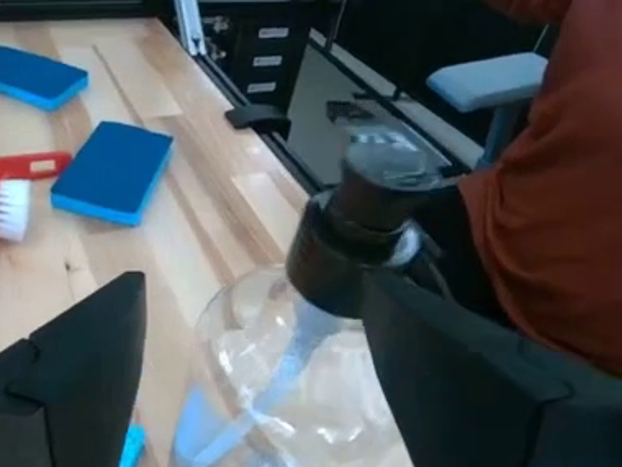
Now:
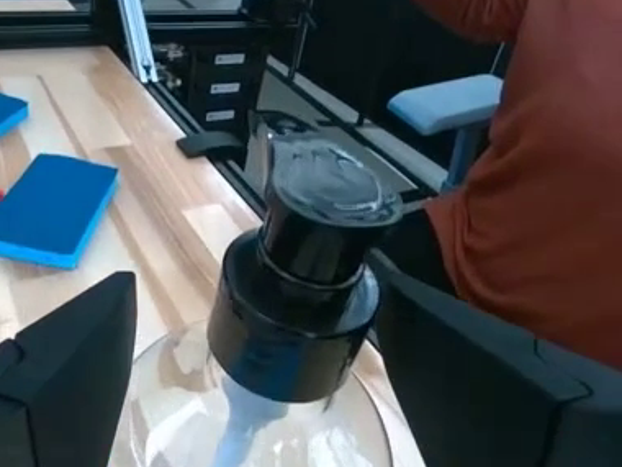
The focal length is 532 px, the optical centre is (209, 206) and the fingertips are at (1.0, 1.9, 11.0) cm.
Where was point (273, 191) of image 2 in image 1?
[346, 164]
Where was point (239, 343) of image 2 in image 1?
[313, 273]
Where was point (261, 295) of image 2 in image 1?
[332, 237]
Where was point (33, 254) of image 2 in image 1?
[101, 212]
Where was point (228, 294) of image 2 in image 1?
[306, 236]
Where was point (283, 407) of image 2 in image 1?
[340, 325]
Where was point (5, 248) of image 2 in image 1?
[76, 205]
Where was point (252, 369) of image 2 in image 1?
[322, 293]
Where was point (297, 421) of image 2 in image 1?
[347, 334]
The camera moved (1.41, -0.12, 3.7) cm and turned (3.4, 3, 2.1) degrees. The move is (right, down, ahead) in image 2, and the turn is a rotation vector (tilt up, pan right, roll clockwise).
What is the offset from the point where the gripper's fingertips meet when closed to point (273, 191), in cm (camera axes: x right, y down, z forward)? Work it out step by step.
Same point in image 1: (346, 164)
Lens distortion: small
Corrected for the turn = (346, 164) rotated by (-3.4, -3, -2.1) degrees = (315, 192)
Shift in x = 315 - 273 = 42 px
Pixels from centre = 315 - 209 = 106 px
Depth = (focal length * move right - pixels from centre * move ahead) / shift = (532 * 1.41 - 106 * 3.7) / 42 = (750.12 - 392.2) / 42 = 357.92 / 42 = 8.5 cm
Right of the camera = (x - centre x) * depth / focal length = (273 - 209) * 8.5 / 532 = 1.0 cm
Down from the camera = (y - centre y) * depth / focal length = (191 - 206) * 8.5 / 532 = -0.2 cm
Offset = (right, down, depth) - fingertips = (1.0, -0.2, 8.5) - (1.0, 1.9, 11.0) = (0.0, -2.1, -2.5) cm
Between the fingers? no
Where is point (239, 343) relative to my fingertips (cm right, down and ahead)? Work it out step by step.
Same point in image 1: (313, 273)
Lens distortion: small
Corrected for the turn = (313, 273) rotated by (-3.4, -3, -2.1) degrees = (288, 301)
Shift in x = 288 - 239 = 49 px
Pixels from centre = 288 - 209 = 79 px
Depth = (focal length * move right - pixels from centre * move ahead) / shift = (532 * 1.41 - 79 * 3.7) / 49 = (750.12 - 292.3) / 49 = 457.82 / 49 = 9.3 cm
Right of the camera = (x - centre x) * depth / focal length = (239 - 209) * 9.3 / 532 = 0.5 cm
Down from the camera = (y - centre y) * depth / focal length = (343 - 206) * 9.3 / 532 = 2.4 cm
Offset = (right, down, depth) - fingertips = (0.5, 2.4, 9.3) - (1.0, 1.9, 11.0) = (-0.5, 0.5, -1.7) cm
Between the fingers? yes
